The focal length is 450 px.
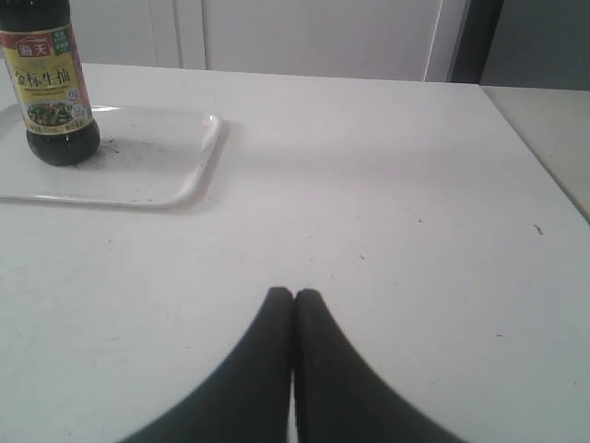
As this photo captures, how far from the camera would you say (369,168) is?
48.7 centimetres

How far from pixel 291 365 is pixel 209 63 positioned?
1.106 meters

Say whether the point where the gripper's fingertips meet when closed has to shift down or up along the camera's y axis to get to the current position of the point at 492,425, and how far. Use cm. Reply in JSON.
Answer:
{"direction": "down", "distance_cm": 9.6}

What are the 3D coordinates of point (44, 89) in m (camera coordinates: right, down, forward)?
(-0.225, -0.102, 0.415)

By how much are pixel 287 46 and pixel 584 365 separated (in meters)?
0.944

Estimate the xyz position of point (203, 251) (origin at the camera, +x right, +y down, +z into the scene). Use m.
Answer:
(-0.074, 0.041, 0.371)

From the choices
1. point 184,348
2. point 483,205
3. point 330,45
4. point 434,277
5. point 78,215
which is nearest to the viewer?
point 184,348

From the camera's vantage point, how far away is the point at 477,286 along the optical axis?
1.154 feet

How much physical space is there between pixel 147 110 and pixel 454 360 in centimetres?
45.2

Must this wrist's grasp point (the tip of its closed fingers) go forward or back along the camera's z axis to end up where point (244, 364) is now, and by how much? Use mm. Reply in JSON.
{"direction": "back", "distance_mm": 40}

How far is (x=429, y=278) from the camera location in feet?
1.168

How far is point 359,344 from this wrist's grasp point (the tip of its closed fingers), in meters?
0.199

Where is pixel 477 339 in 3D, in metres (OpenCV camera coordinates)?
(0.125, 0.093, 0.311)

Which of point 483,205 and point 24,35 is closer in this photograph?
point 24,35

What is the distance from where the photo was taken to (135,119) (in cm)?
55.3

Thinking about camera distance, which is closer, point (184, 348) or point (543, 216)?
point (184, 348)

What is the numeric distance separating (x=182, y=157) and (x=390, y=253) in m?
0.245

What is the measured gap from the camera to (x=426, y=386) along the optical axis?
0.281m

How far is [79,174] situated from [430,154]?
0.373 meters

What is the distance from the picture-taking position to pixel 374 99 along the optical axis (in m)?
0.640

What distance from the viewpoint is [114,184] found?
1.447ft

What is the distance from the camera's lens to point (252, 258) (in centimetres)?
36.6

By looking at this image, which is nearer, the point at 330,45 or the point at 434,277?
the point at 434,277

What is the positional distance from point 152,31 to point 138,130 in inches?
25.49

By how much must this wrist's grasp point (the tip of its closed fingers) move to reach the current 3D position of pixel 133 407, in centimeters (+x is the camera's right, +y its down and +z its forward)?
(-9.1, 8.6, 14.2)

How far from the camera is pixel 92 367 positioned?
28.2 centimetres

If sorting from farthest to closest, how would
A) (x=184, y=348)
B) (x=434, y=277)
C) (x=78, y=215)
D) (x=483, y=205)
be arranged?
(x=483, y=205) > (x=78, y=215) > (x=434, y=277) > (x=184, y=348)
